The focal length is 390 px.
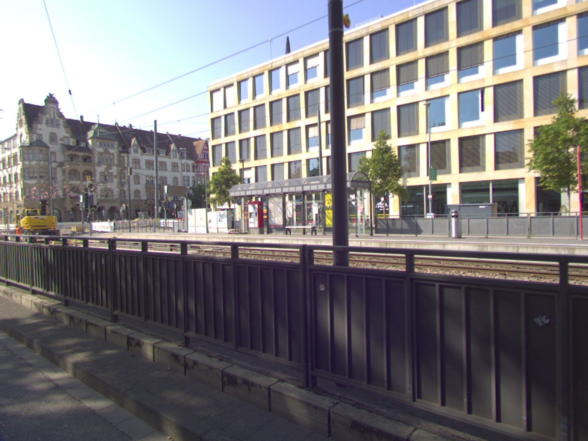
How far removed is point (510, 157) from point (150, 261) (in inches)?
1206

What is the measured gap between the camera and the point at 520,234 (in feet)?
49.6

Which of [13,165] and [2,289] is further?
[13,165]

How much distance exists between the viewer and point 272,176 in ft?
155

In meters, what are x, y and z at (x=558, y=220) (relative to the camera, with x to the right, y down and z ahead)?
(9.48, -0.01, 14.38)

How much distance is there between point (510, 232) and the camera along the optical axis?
1530 cm

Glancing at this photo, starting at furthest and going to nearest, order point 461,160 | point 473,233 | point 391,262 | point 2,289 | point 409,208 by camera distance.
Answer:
point 409,208, point 461,160, point 473,233, point 391,262, point 2,289

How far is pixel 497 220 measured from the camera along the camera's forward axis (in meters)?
15.6

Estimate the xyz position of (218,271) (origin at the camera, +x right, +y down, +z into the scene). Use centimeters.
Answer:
(-148, 97, 759)

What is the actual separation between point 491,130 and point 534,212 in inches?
277

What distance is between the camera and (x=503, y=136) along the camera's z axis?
3167cm

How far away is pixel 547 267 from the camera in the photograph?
10167mm

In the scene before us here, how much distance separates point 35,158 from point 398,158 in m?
69.6

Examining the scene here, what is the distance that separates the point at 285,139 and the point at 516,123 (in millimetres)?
23486

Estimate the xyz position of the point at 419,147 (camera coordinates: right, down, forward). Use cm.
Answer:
(1138, -643, 3575)

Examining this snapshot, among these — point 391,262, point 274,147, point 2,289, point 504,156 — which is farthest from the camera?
point 274,147

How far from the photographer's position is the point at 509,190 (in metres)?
77.5

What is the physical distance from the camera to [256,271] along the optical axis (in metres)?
7.19

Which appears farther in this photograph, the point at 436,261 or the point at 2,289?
the point at 436,261

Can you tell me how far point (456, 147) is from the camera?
110 ft

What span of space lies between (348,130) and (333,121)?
12 cm

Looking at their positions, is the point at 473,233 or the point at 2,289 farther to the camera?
the point at 473,233

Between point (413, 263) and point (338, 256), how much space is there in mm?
3639
